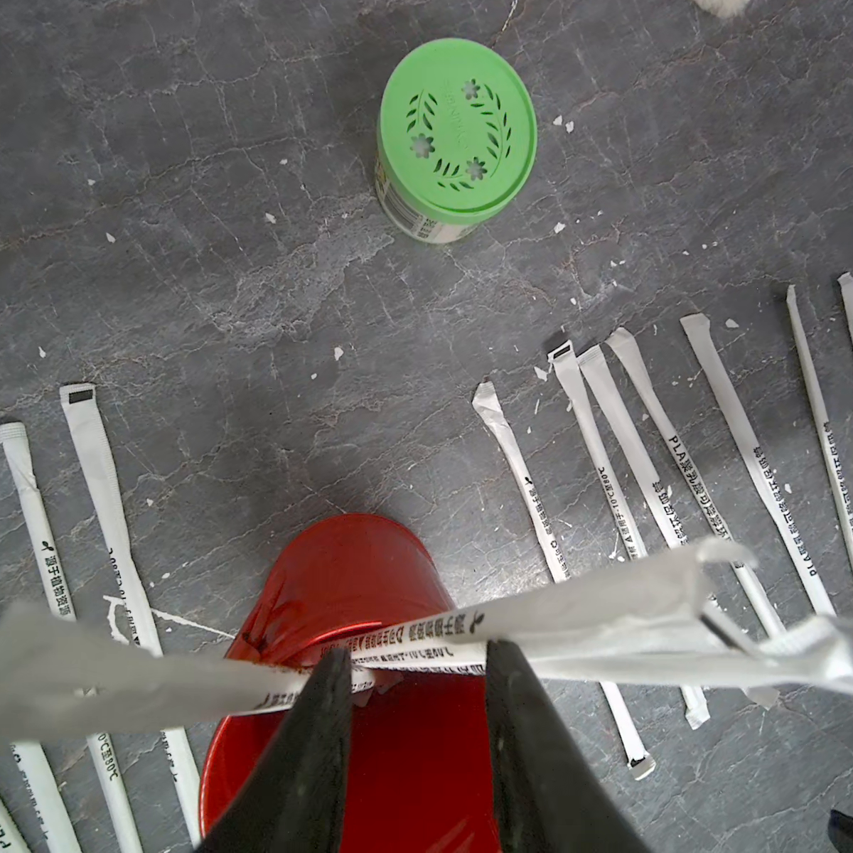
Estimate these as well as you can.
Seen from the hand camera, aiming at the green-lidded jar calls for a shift up.
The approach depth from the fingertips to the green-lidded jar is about 17cm.
